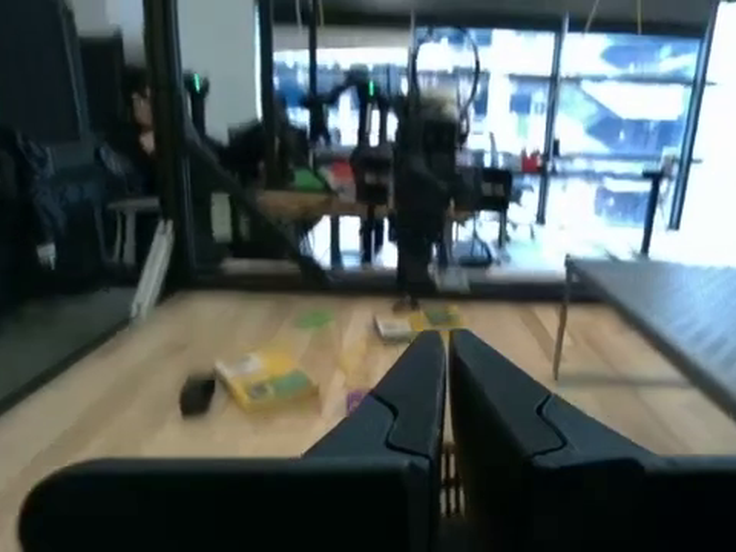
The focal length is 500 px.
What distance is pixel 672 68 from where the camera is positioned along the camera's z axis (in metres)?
3.230

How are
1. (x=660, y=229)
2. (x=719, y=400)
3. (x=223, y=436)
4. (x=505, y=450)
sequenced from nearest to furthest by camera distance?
(x=505, y=450) → (x=719, y=400) → (x=223, y=436) → (x=660, y=229)

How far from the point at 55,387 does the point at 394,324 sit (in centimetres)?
37.9

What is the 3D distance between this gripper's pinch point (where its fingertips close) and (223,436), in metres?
0.370

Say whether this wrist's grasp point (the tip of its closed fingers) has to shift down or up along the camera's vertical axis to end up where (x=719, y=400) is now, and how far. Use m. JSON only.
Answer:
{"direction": "down", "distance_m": 0.049}

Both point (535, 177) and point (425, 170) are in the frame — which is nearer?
point (425, 170)

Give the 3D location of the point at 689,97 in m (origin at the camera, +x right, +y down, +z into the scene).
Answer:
(2.229, -1.240, 3.264)

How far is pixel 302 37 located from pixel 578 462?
2.847 metres

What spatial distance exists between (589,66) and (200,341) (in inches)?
137.31

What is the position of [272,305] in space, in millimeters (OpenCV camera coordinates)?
(-137, 43, 738)

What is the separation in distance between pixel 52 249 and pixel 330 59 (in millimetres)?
2470

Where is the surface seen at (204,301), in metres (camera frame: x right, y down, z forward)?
(-0.239, 0.037, 0.757)

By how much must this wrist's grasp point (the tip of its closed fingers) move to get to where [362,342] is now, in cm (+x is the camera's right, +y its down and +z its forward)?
(-2.4, 6.3, 50.5)

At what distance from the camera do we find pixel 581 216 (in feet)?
11.558

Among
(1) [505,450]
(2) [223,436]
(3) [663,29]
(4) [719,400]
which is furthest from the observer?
(3) [663,29]

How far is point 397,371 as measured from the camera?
0.083 metres

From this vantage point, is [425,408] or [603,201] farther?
[603,201]

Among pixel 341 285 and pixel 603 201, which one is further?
pixel 603 201

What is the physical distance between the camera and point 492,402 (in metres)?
0.073

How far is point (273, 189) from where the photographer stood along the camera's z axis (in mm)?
2000

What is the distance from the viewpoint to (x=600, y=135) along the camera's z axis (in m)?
3.383

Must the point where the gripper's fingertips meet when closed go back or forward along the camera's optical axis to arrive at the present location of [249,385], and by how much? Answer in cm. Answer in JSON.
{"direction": "forward", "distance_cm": 38.4}

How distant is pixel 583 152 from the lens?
11.219 feet

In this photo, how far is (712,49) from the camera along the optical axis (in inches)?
125.01

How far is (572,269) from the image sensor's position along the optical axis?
18.59 inches

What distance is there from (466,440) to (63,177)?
2.757 feet

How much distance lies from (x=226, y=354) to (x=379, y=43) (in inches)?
109.45
